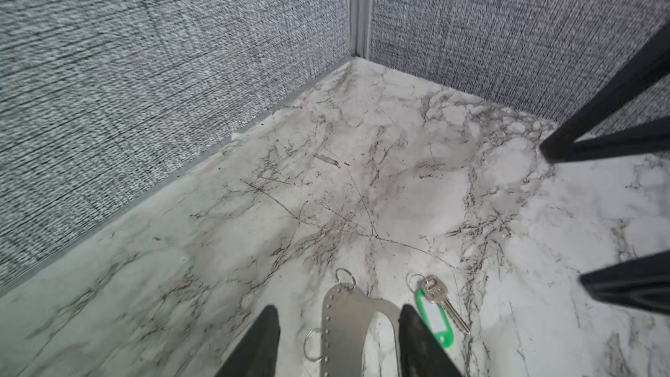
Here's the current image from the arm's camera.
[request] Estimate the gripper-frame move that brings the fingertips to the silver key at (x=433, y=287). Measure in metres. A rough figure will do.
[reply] 0.10 m right, 0.12 m down, 0.12 m forward
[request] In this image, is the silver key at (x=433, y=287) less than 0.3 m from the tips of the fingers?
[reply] yes
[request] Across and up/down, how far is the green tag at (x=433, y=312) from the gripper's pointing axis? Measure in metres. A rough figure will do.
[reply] 0.09 m right, 0.13 m down
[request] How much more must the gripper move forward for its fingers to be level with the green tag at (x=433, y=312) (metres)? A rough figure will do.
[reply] approx. 0.10 m
